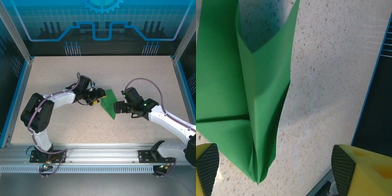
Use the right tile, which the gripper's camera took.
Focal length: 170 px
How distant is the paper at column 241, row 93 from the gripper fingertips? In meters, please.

The gap is 0.076 meters.

